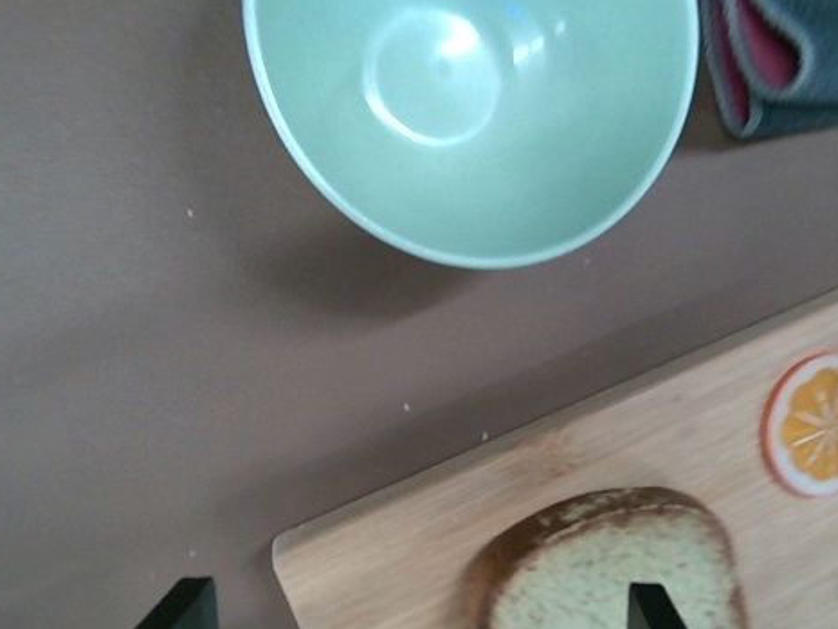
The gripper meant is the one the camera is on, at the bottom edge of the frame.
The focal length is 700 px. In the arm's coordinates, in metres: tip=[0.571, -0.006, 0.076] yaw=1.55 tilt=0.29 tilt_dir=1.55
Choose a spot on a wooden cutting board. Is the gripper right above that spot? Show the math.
Wooden cutting board: pixel (368, 575)
Spot straight below the gripper: (377, 499)
Error right in the picture ≈ -0.004 m
Error up in the picture ≈ -0.025 m
Picture right, in the arm's axes = (cos(yaw), sin(yaw)) = (cos(1.55), sin(1.55)) = (0.021, 1.000)
Picture up, in the arm's axes = (-sin(yaw), cos(yaw)) = (-1.000, 0.021)
Move = error right · picture right + error up · picture up = -0.004 · (0.021, 1.000) + (-0.025) · (-1.000, 0.021) = (0.025, -0.005) m
Target = tip + move = (0.571, -0.006) + (0.025, -0.005) = (0.596, -0.011) m
Length of the move = √(0.025² + (-0.005)²) = 0.025 m
Lined up (within 0.02 m)? 0.025 ≥ 0.02, so no
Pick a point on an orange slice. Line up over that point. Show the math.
Orange slice: pixel (824, 406)
Spot straight below the gripper: (377, 499)
Error right in the picture ≈ 0.177 m
Error up in the picture ≈ 0.022 m
Picture right, in the arm's axes = (cos(yaw), sin(yaw)) = (cos(1.55), sin(1.55)) = (0.021, 1.000)
Picture up, in the arm's axes = (-sin(yaw), cos(yaw)) = (-1.000, 0.021)
Move = error right · picture right + error up · picture up = 0.177 · (0.021, 1.000) + 0.022 · (-1.000, 0.021) = (-0.018, 0.177) m
Target = tip + move = (0.571, -0.006) + (-0.018, 0.177) = (0.553, 0.171) m
Length of the move = √((-0.018)² + 0.177²) = 0.178 m
Lined up before moving (within 0.02 m)? 0.178 ≥ 0.02, so no
